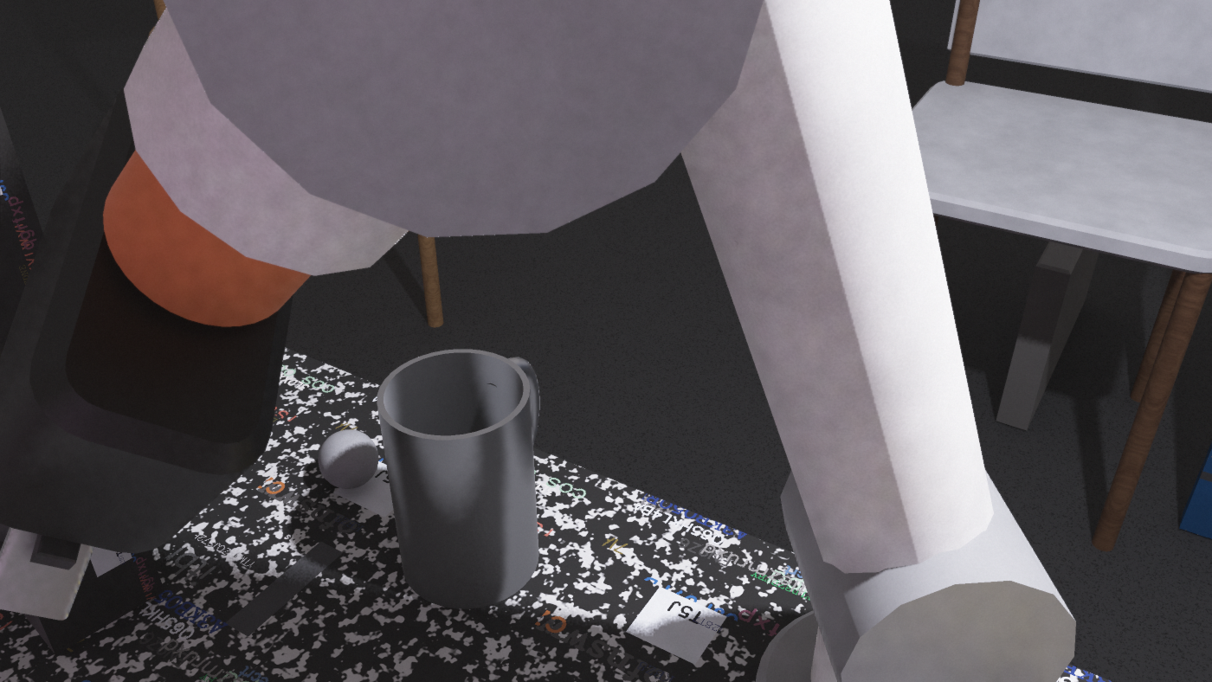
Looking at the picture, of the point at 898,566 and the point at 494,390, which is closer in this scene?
the point at 898,566

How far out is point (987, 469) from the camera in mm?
1562

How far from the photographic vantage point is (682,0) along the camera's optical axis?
0.464 ft

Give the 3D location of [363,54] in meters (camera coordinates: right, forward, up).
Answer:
(-0.033, 0.141, 0.038)

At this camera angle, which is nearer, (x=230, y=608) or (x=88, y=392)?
(x=88, y=392)

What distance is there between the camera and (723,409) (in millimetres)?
1684

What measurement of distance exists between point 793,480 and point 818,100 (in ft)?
0.642

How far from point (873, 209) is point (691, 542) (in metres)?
0.313

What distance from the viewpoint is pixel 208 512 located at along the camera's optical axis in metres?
0.567

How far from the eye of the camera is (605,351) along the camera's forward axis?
71.69 inches

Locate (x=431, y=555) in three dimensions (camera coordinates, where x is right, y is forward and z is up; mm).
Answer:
(-82, 494, -100)

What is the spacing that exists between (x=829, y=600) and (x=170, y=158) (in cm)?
26.4

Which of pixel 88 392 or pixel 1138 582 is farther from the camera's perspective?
pixel 1138 582

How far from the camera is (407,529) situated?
0.494 metres

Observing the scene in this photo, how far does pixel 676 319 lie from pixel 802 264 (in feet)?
5.352

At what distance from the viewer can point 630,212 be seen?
7.411 feet

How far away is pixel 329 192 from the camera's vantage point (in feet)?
0.498

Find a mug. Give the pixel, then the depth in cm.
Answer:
(462, 478), 46.5 cm
